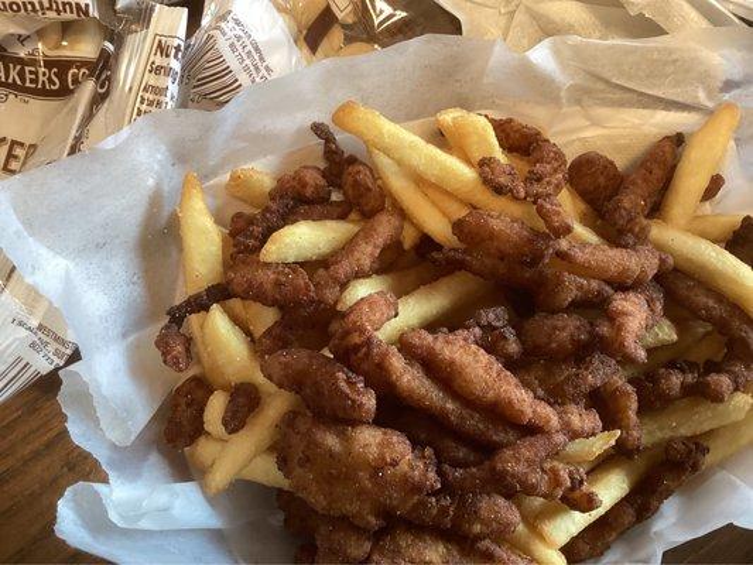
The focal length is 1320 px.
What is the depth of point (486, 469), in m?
0.36
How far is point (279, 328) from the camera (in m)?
0.39
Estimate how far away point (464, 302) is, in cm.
39.6
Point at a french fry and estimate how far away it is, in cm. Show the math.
Position in the image: (437, 165)
Endpoints: (335, 112), (595, 242)
Apparent size = sqrt((595 - 335)^2 + (242 - 112)^2) = 291 px
Actual size ≈ 8.7 cm
Distance = focal length * actual size / apparent size = 1320 * 8.7 / 291 = 39.5 cm
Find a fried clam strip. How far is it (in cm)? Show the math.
Position in the image: (408, 375)
Endpoints: (342, 321), (499, 447)
Apparent size = sqrt((499 - 342)^2 + (447 - 321)^2) = 201 px
Actual size ≈ 5.5 cm
Distance = focal length * actual size / apparent size = 1320 * 5.5 / 201 = 36.1 cm
